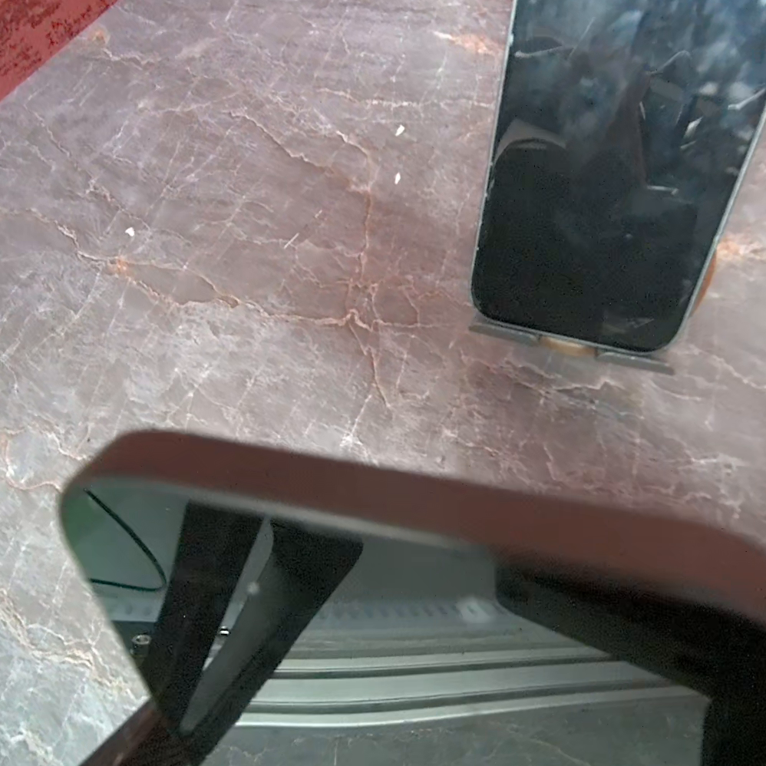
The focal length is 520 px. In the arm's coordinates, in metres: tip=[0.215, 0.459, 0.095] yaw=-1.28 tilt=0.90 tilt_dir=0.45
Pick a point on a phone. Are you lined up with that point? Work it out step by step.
Phone: pixel (624, 179)
Spot straight below the gripper: (446, 698)
Offset right in the image ≈ 0.065 m
Offset up in the image ≈ 0.131 m
Image right, in the arm's axes = (cos(yaw), sin(yaw)) = (cos(-1.28), sin(-1.28)) = (0.287, -0.958)
Image up, in the arm's axes = (-sin(yaw), cos(yaw)) = (0.958, 0.287)
Move = offset right × image right + offset up × image up = 0.065 × (0.287, -0.958) + 0.131 × (0.958, 0.287) = (0.144, -0.025) m
Target = tip + move = (0.215, 0.459) + (0.144, -0.025) = (0.359, 0.434) m
Length of the move = √(0.144² + (-0.025)²) = 0.146 m
Lined up (within 0.02 m)? 0.146 ≥ 0.02, so no
